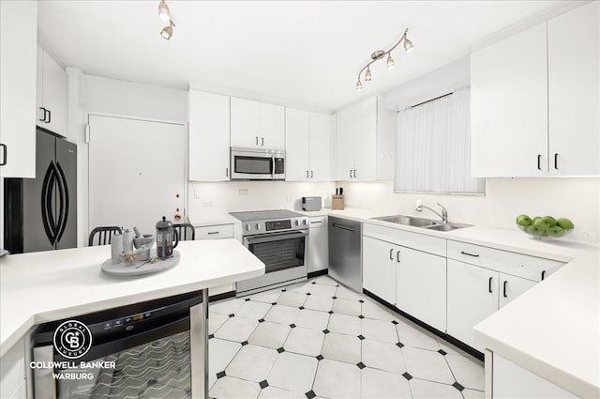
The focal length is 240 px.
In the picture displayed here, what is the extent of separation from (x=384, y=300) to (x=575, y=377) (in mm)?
2183

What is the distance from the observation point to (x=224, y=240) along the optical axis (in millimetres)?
1812

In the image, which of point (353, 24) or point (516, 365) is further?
point (353, 24)

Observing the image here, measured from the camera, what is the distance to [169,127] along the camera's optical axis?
3.01 m

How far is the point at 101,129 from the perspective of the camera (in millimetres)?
2684

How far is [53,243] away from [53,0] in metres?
1.81

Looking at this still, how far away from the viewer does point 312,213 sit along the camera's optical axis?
3.45 meters

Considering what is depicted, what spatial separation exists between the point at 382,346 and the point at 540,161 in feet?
6.05

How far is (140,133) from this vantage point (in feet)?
9.36

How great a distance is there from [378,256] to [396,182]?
1.12 meters

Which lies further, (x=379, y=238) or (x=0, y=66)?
(x=379, y=238)

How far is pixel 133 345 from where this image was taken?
100 centimetres

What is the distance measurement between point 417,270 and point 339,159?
202cm

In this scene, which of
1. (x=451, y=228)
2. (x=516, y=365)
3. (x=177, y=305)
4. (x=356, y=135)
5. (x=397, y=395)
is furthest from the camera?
(x=356, y=135)

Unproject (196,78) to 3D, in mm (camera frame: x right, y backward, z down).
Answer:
(-1176, -2723, -1373)

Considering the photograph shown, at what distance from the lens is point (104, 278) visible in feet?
3.63

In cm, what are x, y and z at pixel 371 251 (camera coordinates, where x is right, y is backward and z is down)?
(82, -275, 59)

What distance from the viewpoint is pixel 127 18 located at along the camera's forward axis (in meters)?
1.73

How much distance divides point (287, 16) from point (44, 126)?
2.21 metres

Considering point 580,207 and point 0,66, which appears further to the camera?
point 580,207

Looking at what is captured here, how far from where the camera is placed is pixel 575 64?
1.54m

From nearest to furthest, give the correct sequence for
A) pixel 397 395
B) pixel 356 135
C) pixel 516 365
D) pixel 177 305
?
pixel 516 365 < pixel 177 305 < pixel 397 395 < pixel 356 135

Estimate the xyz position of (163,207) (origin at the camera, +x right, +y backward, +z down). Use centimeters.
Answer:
(-170, -299, 9)
